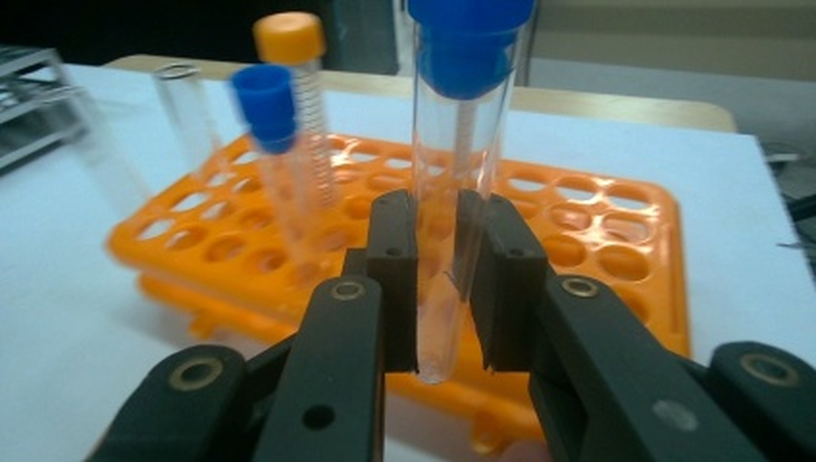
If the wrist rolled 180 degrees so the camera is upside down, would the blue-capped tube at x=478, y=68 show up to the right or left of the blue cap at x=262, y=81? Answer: Left
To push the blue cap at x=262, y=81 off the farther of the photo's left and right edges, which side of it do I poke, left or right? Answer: Left
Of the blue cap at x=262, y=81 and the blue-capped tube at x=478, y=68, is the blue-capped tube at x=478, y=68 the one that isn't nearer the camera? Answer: No
